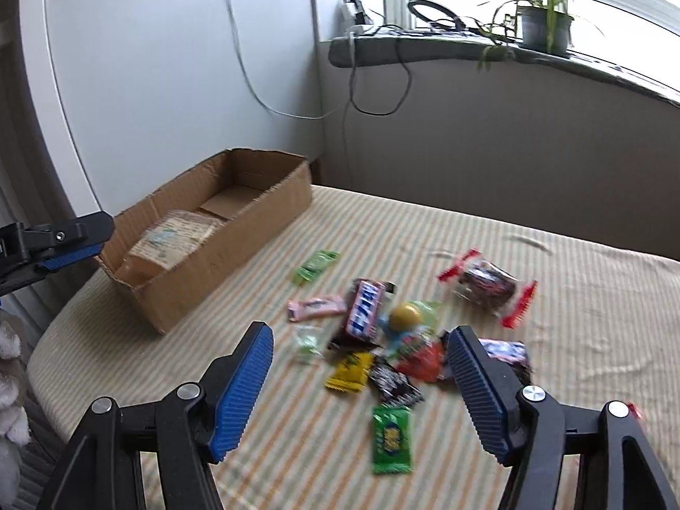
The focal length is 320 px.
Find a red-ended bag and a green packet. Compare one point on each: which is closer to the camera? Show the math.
Red-ended bag: at (487, 285), depth ≈ 25.4 cm
Green packet: at (315, 264), depth ≈ 31.9 cm
Compare the depths: 25.4 < 31.9
Answer: red-ended bag
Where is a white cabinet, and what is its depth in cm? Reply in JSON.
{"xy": [149, 50], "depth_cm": 32.5}
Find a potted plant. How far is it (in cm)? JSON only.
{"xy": [544, 22], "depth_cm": 45.7}
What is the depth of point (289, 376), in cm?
22.5
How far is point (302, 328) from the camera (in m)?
0.262
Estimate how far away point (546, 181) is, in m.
0.647
